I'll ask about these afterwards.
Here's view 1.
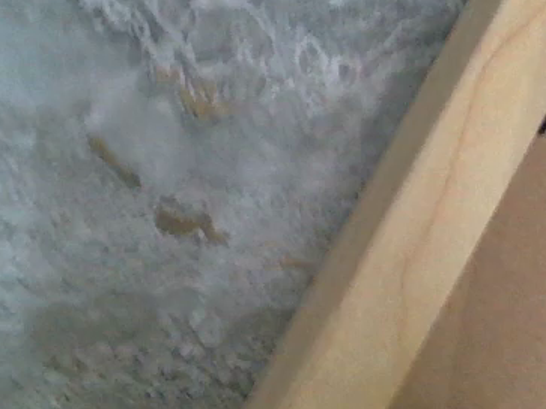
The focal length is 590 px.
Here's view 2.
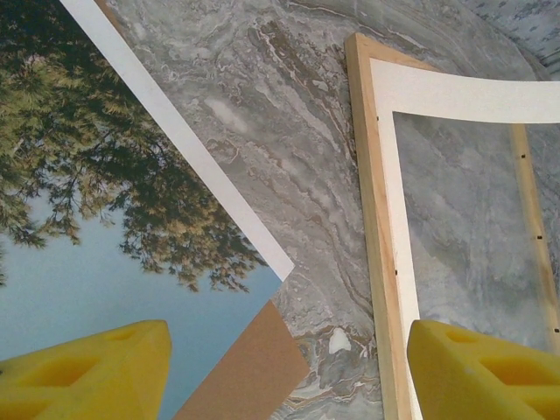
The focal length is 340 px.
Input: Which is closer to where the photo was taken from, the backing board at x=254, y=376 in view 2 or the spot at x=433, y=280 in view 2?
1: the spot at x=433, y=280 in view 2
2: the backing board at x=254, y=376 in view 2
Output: 2
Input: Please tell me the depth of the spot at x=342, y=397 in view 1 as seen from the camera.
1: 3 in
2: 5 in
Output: 1
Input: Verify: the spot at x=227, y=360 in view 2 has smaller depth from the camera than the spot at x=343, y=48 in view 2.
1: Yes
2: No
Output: 1
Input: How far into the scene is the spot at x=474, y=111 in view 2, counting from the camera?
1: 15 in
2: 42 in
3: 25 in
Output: 1
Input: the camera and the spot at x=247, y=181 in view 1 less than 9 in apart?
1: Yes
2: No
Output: 1
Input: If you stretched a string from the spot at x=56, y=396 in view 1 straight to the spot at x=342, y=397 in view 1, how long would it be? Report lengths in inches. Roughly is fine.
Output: 2 in
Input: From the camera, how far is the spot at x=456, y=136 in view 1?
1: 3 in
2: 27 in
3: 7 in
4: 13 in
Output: 1
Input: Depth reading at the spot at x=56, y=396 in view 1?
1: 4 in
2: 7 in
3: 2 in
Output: 1
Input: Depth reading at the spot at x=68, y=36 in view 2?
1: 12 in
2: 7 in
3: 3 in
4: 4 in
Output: 2
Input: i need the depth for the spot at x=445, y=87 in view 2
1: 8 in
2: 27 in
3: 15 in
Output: 3
